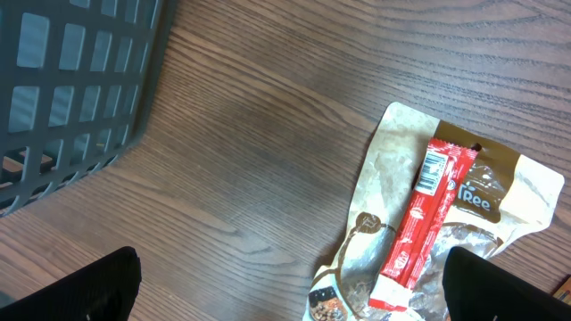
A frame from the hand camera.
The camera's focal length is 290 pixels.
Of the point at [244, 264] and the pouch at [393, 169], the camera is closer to the pouch at [393, 169].
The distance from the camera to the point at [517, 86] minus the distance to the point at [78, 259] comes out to -13.7 centimeters.
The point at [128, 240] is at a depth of 34.2 centimeters.
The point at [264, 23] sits 25.6 centimeters from the camera.
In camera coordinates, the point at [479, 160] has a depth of 23.0 centimeters.
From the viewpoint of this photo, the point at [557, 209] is 24.3 centimeters away.
